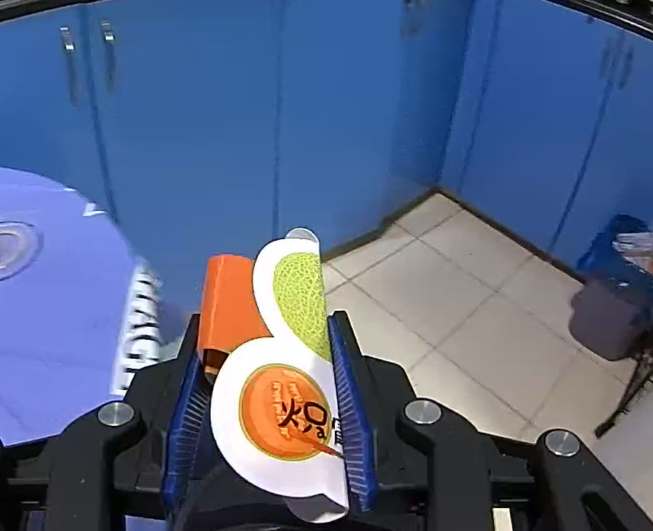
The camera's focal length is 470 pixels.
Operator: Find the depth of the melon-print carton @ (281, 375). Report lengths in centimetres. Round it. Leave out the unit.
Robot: 10
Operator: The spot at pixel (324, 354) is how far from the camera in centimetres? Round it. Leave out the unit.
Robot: 11
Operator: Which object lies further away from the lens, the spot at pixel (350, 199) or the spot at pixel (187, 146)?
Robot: spot at pixel (350, 199)
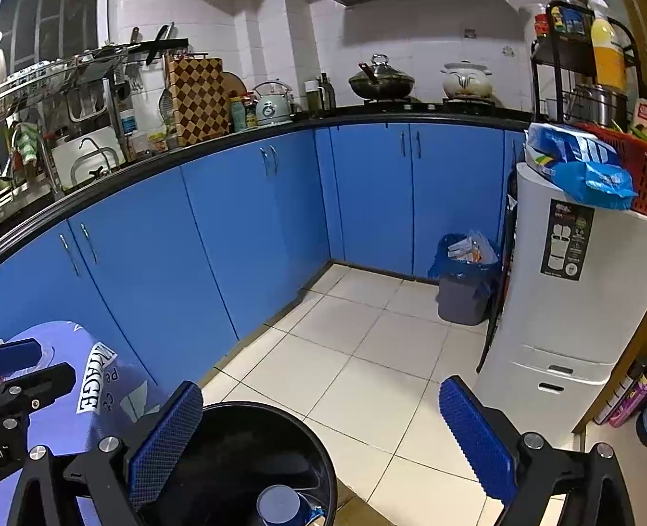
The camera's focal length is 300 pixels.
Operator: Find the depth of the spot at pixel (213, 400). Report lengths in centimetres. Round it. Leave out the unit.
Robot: 89
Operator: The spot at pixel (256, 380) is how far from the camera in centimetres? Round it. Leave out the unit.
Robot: 96
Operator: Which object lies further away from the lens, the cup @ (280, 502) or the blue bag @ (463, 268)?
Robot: blue bag
